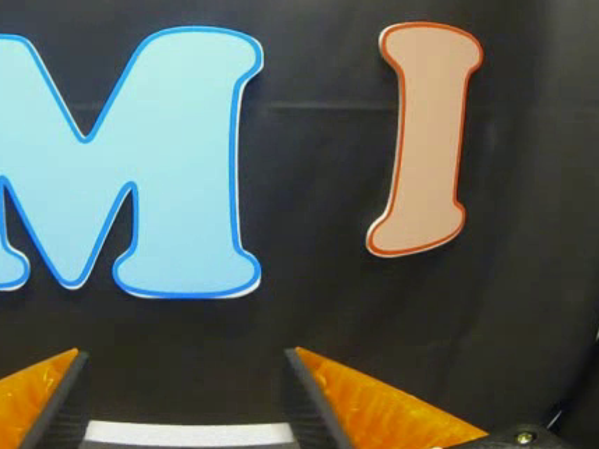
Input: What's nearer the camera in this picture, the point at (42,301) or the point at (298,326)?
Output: the point at (42,301)
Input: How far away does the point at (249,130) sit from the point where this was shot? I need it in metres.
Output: 0.410m
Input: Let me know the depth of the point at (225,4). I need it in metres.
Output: 0.377m
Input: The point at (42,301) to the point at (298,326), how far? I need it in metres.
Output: 0.277m
